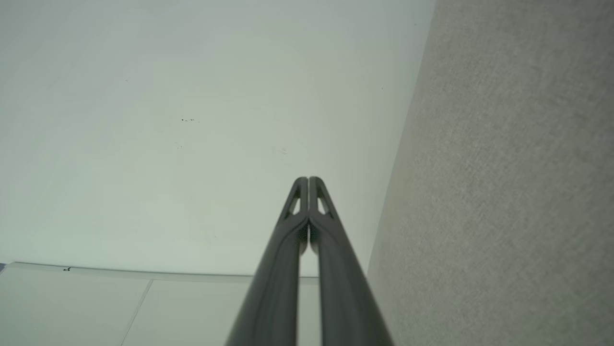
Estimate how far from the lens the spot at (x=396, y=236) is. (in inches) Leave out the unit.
14.1
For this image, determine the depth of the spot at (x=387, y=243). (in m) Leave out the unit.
0.404
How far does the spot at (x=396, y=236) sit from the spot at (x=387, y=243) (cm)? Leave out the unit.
5.3
